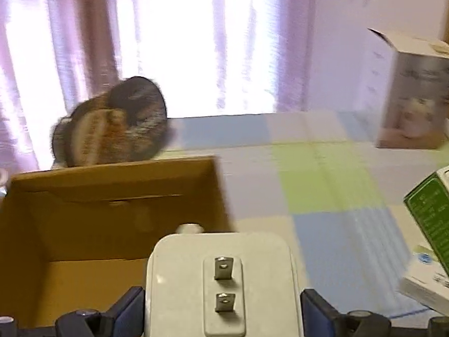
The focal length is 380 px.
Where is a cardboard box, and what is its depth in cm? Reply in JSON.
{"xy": [409, 74], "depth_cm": 53.1}
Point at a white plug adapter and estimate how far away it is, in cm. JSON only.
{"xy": [225, 321], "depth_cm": 11.6}
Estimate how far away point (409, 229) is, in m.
0.473
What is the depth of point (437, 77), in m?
0.531
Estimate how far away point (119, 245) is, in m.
0.413
